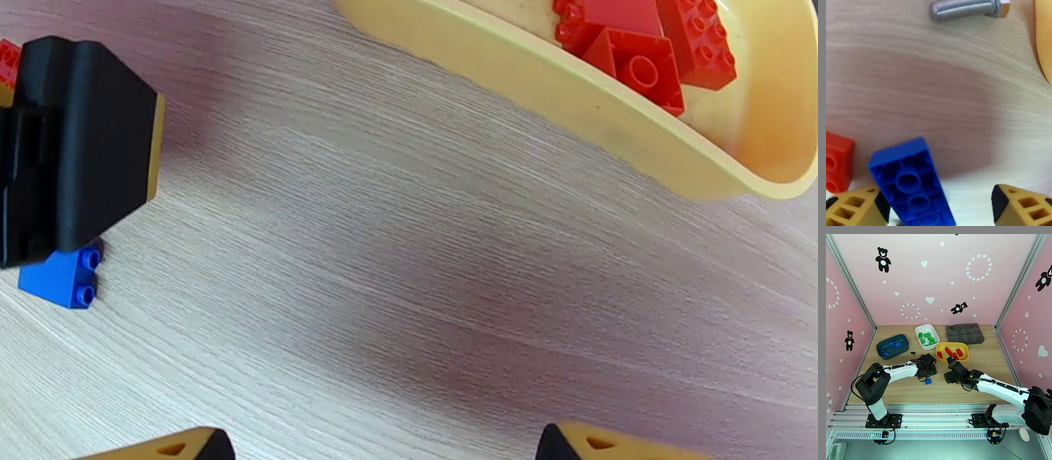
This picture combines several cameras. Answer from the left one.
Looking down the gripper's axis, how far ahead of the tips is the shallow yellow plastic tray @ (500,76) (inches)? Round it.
For the fingertips to be even with the shallow yellow plastic tray @ (500,76), the arm must advance 5 inches.

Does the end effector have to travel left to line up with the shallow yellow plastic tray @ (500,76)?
no

